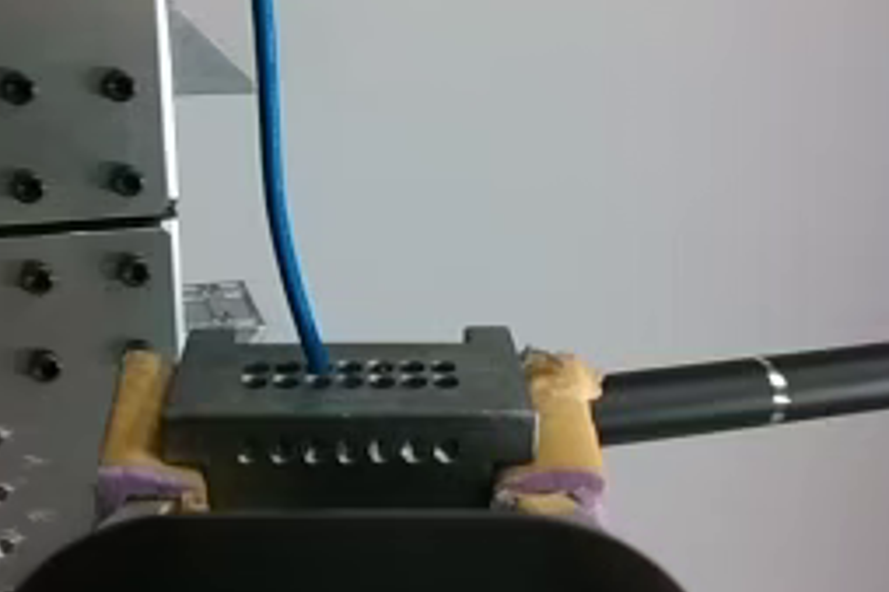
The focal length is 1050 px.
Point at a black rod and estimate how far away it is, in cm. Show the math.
Location: (855, 373)
Edges: (833, 347), (842, 413)
Span in pixels = √((842 − 833)² + (413 − 347)²) = 67 px
True span ≈ 2.9 cm
Distance = focal length × true span ÷ span in pixels = 1050 × 2.9 ÷ 67 = 45.4 cm
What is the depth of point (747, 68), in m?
0.49
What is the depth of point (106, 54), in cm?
32.5
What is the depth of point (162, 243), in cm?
34.5
